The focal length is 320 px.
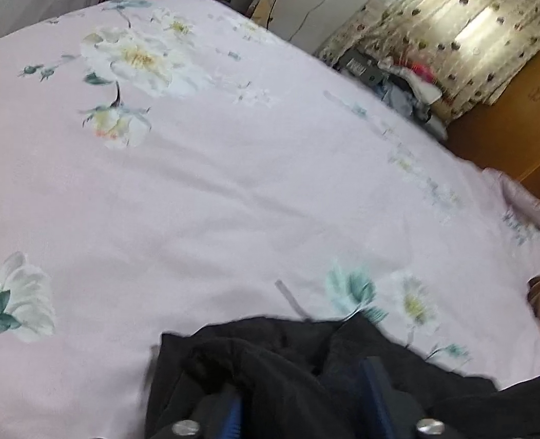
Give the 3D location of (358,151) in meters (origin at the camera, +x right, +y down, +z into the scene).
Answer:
(0.166, -0.135, 0.586)

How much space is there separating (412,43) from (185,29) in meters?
1.49

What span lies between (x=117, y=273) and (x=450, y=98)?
195.9cm

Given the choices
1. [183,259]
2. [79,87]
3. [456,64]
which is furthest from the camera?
[456,64]

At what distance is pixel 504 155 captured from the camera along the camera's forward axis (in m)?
1.26

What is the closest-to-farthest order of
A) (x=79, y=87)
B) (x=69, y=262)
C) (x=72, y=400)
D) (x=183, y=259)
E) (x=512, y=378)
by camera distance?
(x=72, y=400), (x=69, y=262), (x=183, y=259), (x=79, y=87), (x=512, y=378)

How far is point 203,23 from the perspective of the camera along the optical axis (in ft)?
2.08

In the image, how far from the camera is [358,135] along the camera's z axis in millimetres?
645

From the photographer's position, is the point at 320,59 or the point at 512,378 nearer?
the point at 512,378

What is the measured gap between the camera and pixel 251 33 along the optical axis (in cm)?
79.8

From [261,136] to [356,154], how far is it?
8.64 inches

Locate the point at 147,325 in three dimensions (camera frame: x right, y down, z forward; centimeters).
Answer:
(-8.9, 7.1, 20.4)

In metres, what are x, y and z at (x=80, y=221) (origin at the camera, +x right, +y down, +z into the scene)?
(-0.152, -0.006, 0.222)

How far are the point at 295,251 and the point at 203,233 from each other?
0.337 ft

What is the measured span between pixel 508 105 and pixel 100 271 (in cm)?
196.1

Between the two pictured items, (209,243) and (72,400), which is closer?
(72,400)

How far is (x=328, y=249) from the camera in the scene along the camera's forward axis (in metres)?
0.36

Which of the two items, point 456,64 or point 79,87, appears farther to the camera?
point 456,64

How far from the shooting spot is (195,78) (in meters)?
0.45

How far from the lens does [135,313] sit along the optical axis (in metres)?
0.20

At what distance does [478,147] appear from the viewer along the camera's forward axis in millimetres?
1459

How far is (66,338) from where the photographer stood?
0.17m

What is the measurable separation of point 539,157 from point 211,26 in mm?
1408
